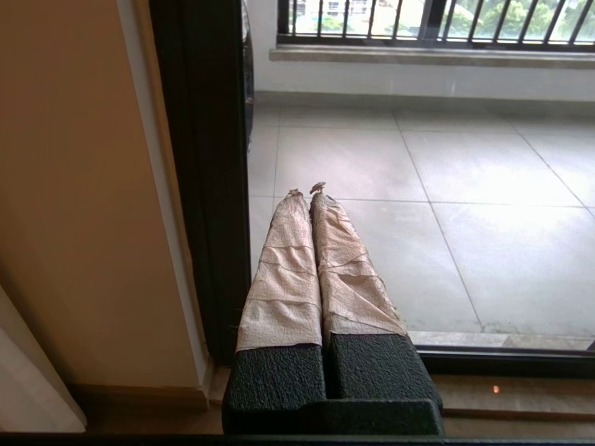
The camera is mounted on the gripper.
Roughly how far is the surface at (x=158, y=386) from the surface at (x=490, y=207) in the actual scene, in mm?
I get 1278 millimetres.
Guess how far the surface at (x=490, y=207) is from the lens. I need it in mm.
1506 millimetres from the camera.
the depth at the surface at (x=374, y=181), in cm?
Its depth is about 156.6 centimetres.
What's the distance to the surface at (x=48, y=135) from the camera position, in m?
Depth: 0.415 metres.
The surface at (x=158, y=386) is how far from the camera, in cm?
That's 76.3 centimetres.
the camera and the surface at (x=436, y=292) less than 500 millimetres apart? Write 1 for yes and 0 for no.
0
